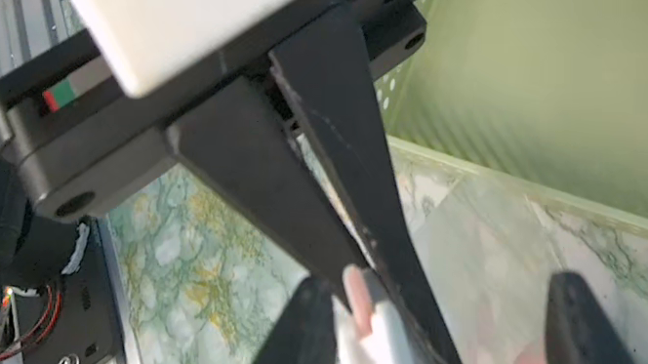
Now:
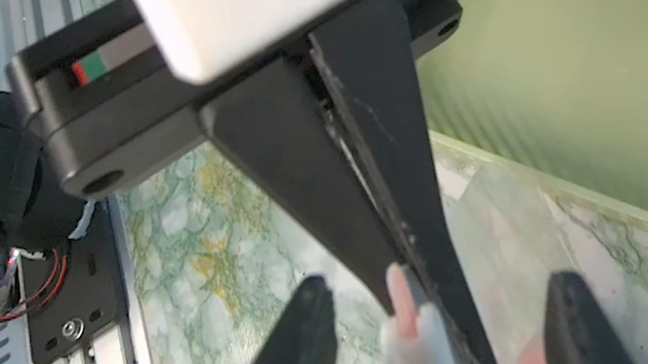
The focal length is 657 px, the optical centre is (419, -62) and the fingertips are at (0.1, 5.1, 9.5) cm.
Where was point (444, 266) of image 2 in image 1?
[405, 267]
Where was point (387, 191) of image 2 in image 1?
[349, 199]
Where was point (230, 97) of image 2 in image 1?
[193, 115]
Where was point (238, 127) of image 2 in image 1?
[200, 144]
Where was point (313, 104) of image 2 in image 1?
[276, 120]
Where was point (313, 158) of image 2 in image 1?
[276, 170]
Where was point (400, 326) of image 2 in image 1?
[357, 325]
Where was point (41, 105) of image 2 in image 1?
[13, 133]
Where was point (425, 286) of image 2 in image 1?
[387, 286]
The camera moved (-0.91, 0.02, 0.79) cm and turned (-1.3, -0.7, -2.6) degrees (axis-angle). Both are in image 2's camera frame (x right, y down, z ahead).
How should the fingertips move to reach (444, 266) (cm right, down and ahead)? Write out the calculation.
Same point in image 1: (405, 267)
Lens distortion: small
Corrected for the turn = (405, 267) rotated by (1.3, 0.7, 2.6) degrees = (399, 248)
Disparity in x = 399 − 444 = -45 px
Pixels from centre = 399 − 419 = -20 px
Depth = (focal length × move right − pixels from centre × move ahead) / disparity = (657 × (-0.91) − (-20) × 0.79) / (-45) = (-597.87 − (-15.8)) / (-45) = -582.07 / (-45) = 12.9 cm
Right of the camera ≈ 0.5 cm
Down from the camera ≈ 6.0 cm
From the fingertips = (right, down, depth) − fingertips = (0.5, 6.0, 12.9) − (0.1, 5.1, 9.5) = (0.4, 0.9, 3.4) cm
Between the fingers? no
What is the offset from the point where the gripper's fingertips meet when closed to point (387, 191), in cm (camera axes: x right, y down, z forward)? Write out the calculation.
Same point in image 1: (349, 199)
Lens distortion: small
Corrected for the turn = (349, 199) rotated by (1.3, 0.7, 2.6) degrees = (346, 178)
Disparity in x = 346 − 387 = -41 px
Pixels from centre = 346 − 419 = -73 px
Depth = (focal length × move right − pixels from centre × move ahead) / disparity = (657 × (-0.91) − (-73) × 0.79) / (-41) = (-597.87 − (-57.67)) / (-41) = -540.2 / (-41) = 13.2 cm
Right of the camera ≈ -0.6 cm
Down from the camera ≈ 4.8 cm
From the fingertips = (right, down, depth) − fingertips = (-0.6, 4.8, 13.2) − (0.1, 5.1, 9.5) = (-0.7, -0.3, 3.7) cm
Between the fingers? no
